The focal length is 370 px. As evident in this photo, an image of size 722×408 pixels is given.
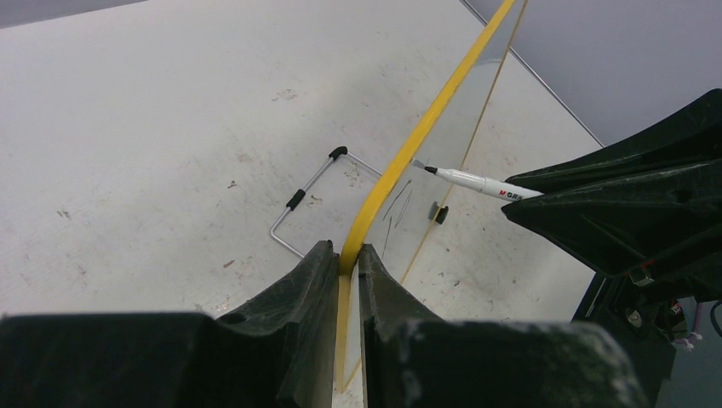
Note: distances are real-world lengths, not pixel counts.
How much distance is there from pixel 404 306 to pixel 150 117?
43.3 cm

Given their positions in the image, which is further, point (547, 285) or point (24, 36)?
point (547, 285)

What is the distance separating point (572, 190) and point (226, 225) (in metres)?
0.324

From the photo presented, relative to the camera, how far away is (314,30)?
0.578 meters

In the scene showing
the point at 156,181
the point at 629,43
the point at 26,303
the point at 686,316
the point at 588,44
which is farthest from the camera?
the point at 588,44

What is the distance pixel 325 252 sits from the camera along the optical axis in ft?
0.415

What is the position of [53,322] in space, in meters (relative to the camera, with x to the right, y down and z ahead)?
(-0.029, 0.011, 0.034)

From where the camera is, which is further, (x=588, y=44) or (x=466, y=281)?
(x=588, y=44)

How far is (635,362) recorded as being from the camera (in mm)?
520

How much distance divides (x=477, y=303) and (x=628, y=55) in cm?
59.8

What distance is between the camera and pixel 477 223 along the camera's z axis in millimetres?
527

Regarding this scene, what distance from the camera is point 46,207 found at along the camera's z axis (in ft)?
1.113

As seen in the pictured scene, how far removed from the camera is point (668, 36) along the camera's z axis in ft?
2.112

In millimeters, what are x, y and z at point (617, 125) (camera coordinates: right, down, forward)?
(547, -176, 770)

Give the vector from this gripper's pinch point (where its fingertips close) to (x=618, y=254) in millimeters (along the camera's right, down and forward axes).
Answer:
(157, 10, 64)

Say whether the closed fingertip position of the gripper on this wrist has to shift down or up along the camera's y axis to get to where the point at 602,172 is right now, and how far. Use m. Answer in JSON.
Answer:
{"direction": "up", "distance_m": 0.037}

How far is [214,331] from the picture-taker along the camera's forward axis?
0.034 meters

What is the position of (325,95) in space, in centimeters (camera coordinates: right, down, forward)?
(-4.7, -16.2, 52.6)

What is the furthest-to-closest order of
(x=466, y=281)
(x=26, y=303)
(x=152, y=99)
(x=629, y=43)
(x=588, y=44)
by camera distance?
(x=588, y=44), (x=629, y=43), (x=466, y=281), (x=152, y=99), (x=26, y=303)

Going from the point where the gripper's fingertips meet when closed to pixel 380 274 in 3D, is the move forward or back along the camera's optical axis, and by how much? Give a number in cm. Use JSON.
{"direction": "back", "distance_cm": 4.5}

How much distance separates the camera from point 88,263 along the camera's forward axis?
333 millimetres

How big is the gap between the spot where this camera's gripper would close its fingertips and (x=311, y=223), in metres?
0.287

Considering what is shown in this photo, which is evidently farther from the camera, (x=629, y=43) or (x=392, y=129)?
(x=629, y=43)

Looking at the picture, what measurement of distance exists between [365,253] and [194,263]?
0.296 metres

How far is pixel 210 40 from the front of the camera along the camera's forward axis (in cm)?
49.4

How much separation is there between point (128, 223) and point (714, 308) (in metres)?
0.903

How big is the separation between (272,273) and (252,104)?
0.223 meters
